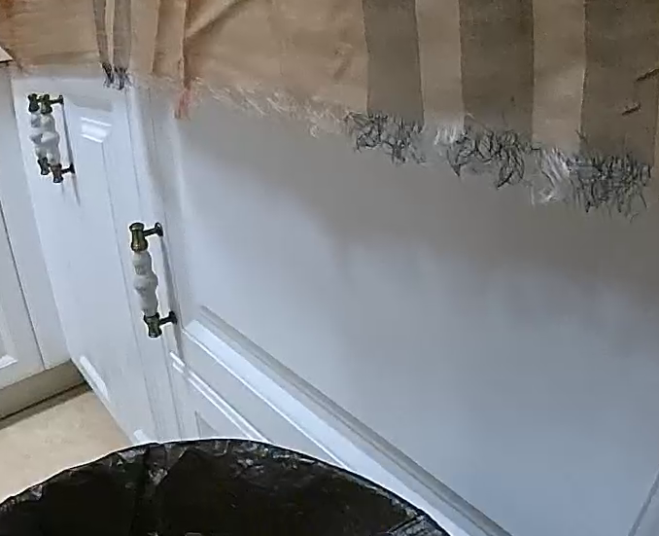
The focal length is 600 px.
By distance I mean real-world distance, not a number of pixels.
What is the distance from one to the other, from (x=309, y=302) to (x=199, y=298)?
0.559ft

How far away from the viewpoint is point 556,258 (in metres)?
0.226

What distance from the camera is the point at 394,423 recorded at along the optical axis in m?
0.340

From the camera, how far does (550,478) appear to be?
0.833ft

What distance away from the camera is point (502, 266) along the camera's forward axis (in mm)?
250

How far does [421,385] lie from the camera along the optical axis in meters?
0.313

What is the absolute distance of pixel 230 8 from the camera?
0.243m

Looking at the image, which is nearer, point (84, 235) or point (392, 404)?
point (392, 404)

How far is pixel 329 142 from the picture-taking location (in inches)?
12.49

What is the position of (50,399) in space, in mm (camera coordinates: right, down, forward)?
(-599, 261, 1164)

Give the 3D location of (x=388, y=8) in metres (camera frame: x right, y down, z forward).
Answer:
(0.020, -0.088, 0.189)

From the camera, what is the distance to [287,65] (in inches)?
9.15

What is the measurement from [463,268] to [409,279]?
0.038 metres

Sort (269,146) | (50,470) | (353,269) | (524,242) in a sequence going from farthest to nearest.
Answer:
(50,470)
(269,146)
(353,269)
(524,242)

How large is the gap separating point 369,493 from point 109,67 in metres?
0.318

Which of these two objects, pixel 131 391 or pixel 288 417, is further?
pixel 131 391

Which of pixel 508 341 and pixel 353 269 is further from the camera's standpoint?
pixel 353 269

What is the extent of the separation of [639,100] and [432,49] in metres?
0.068

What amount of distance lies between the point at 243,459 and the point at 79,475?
0.086 m

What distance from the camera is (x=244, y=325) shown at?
459 mm

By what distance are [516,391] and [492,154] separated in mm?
125

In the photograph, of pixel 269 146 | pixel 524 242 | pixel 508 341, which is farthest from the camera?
pixel 269 146

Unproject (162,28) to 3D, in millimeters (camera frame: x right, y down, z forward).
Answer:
(-82, -127, 286)
